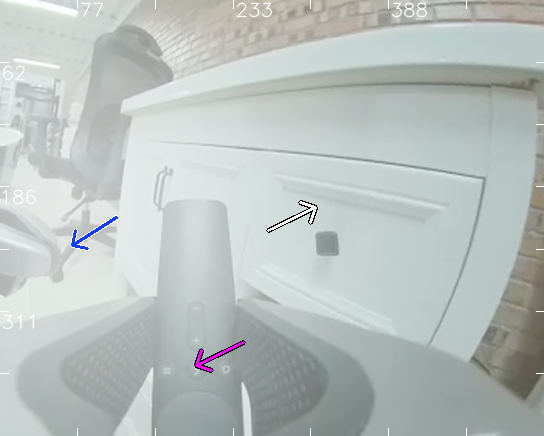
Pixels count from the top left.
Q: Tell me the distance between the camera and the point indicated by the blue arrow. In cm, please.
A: 87.4
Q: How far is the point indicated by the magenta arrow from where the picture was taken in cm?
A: 9.0
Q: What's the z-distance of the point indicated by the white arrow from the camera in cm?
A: 32.0
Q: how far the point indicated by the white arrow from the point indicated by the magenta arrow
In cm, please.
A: 25.8
